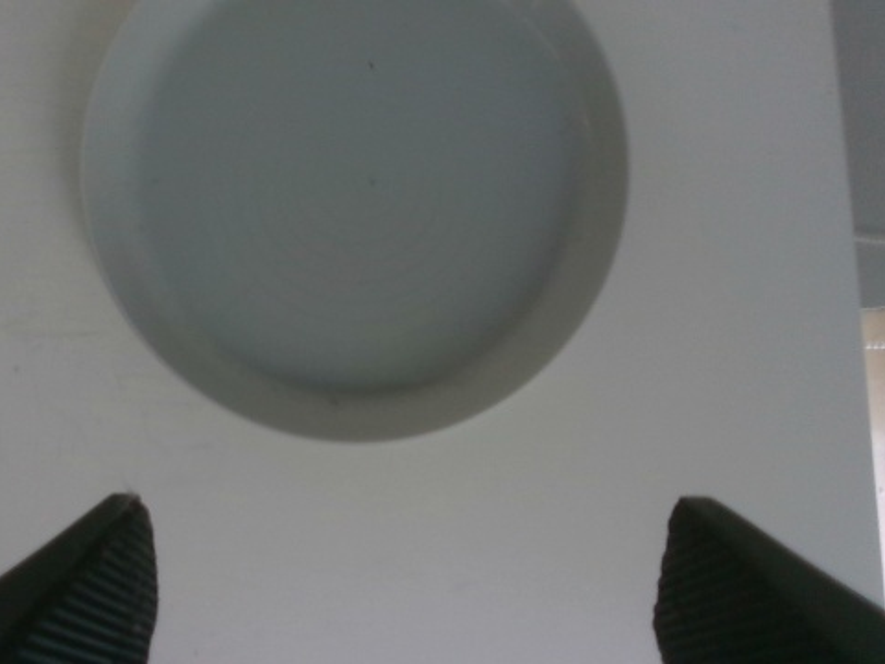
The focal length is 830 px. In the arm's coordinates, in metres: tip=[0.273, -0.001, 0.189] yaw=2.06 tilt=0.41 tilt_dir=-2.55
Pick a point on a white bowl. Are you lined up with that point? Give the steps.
White bowl: pixel (354, 154)
Spot straight below the gripper: (406, 447)
Error right in the image ~ -0.019 m
Error up in the image ~ 0.104 m
Image right, in the arm's axes = (cos(yaw), sin(yaw)) = (cos(2.06), sin(2.06)) = (-0.470, 0.883)
Image up, in the arm's axes = (-sin(yaw), cos(yaw)) = (-0.883, -0.470)
Move = error right * image right + error up * image up = -0.019 * (-0.470, 0.883) + 0.104 * (-0.883, -0.470) = (-0.083, -0.066) m
Goal = tip + move = (0.273, -0.001) + (-0.083, -0.066) = (0.190, -0.067) m
Length of the move = sqrt((-0.083)**2 + (-0.066)**2) = 0.106 m
Lined up (within 0.02 m)? 0.106 >= 0.02, so no
